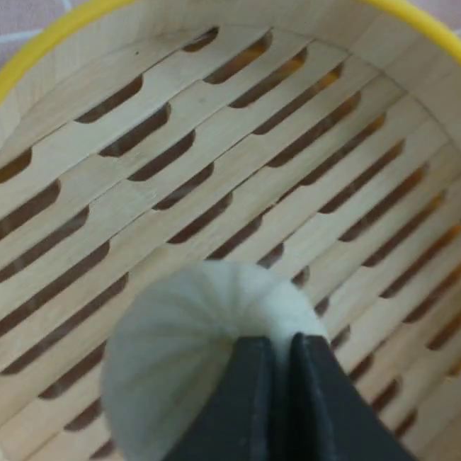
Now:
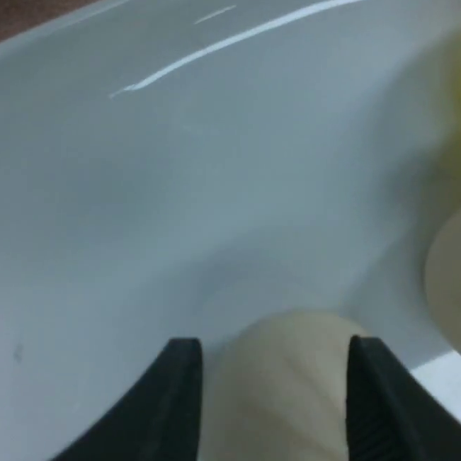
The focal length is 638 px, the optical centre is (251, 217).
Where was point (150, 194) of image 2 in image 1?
out of view
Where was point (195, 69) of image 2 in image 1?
out of view
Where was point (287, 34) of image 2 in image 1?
out of view
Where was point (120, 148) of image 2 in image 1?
out of view
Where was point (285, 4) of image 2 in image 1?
out of view
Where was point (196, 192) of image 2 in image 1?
out of view
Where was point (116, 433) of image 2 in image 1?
on the gripper
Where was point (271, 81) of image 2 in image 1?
out of view
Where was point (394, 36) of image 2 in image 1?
out of view
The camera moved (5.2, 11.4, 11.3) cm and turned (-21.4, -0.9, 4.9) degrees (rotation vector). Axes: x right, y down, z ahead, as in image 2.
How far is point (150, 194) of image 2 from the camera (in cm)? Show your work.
Match in image 1: out of view, so can't triangulate
Estimated depth ~ 16.1 cm
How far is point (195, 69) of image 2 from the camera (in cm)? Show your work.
Match in image 1: out of view, so can't triangulate
Estimated depth ~ 15.9 cm
